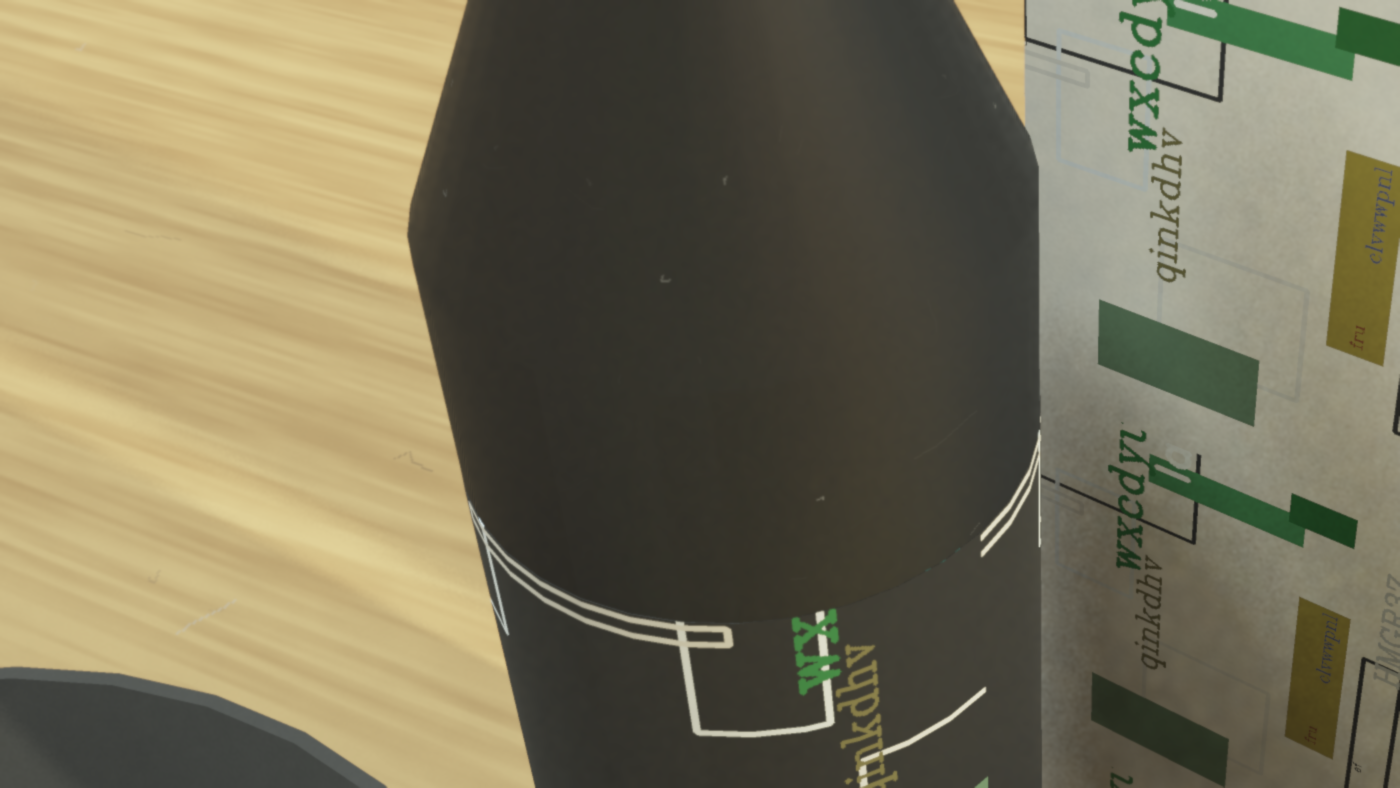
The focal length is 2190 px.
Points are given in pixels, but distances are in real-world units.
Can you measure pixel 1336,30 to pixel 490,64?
Roughly 102 mm.
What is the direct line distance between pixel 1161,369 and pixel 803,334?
Roughly 96 mm.
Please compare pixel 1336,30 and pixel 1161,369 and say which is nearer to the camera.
Pixel 1336,30.
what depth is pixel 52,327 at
Roughly 570 mm.
